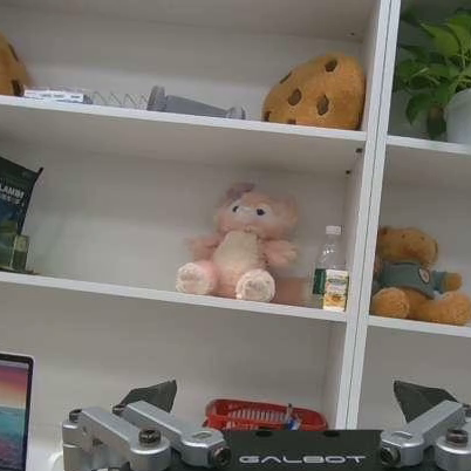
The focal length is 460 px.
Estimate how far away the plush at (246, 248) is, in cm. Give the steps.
Real span ≈ 19.5 cm
Edge pixels: (208, 235), (290, 264)
Span in the image = √((290 − 208)² + (264 − 235)²) = 87 px
Depth = focal length × real span ÷ span in the image = 460 × 19.5 ÷ 87 = 103.1 cm
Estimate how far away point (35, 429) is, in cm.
103.6
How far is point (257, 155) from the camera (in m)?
1.004
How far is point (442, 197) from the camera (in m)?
1.097
